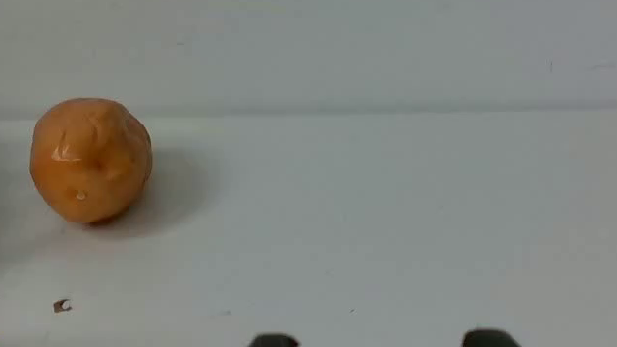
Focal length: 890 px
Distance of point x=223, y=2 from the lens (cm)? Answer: 56.4 cm
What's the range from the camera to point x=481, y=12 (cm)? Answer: 55.2 cm
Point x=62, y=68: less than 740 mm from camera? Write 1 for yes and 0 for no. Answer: 1
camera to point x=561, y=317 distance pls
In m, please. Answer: 0.396 m
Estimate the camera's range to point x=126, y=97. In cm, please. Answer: 60.1 cm
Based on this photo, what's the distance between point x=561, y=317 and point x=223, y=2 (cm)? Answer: 29.3 cm
